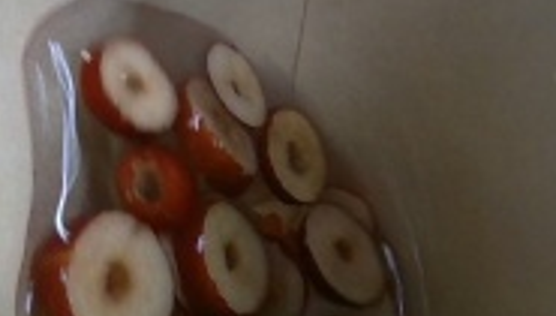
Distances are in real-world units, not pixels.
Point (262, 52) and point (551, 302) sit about 0.06 m from each other.
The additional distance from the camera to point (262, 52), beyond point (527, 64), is 0.03 m.
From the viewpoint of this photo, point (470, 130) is 0.10 m away.
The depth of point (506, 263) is 0.09 m.
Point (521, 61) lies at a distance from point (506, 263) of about 0.03 m.
